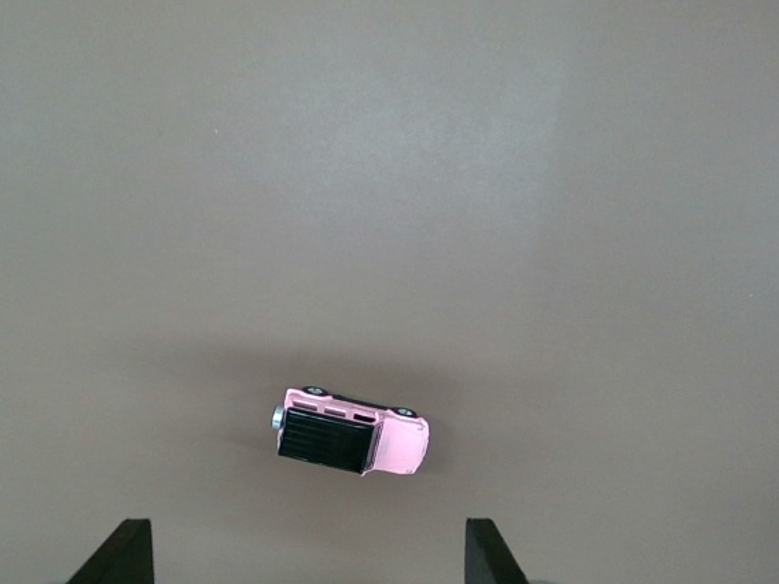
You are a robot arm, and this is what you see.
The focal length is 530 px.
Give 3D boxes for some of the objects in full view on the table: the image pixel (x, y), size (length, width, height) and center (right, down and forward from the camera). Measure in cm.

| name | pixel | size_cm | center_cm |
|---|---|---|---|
| pink toy car | [313, 425] | [12.6, 5.2, 5.1] | [-3.2, 11.3, 43.4] |

